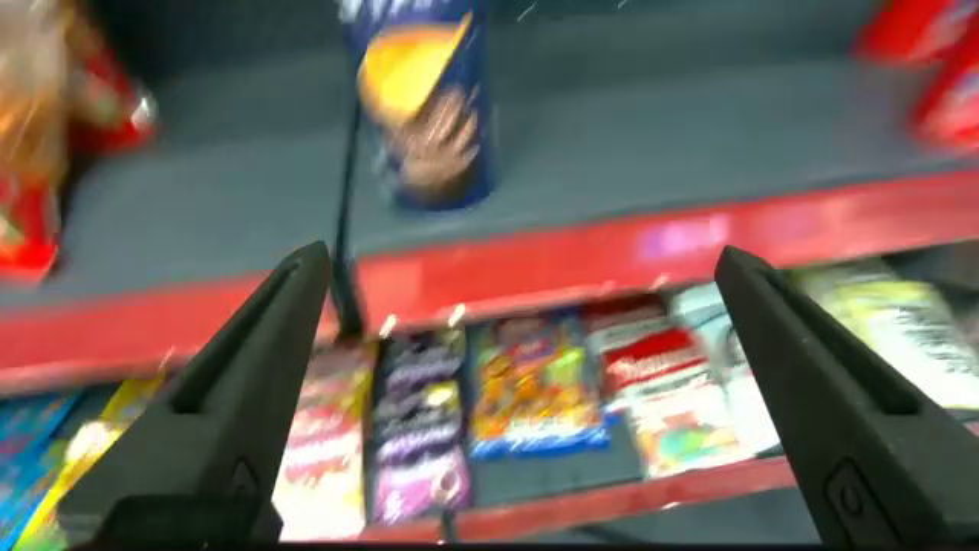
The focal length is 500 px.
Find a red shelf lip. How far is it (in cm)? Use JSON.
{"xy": [505, 274], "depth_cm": 27.2}
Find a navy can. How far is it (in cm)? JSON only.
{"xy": [416, 39], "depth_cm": 21.0}
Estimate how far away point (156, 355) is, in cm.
28.2
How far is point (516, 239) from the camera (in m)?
0.27
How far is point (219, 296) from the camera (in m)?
0.27
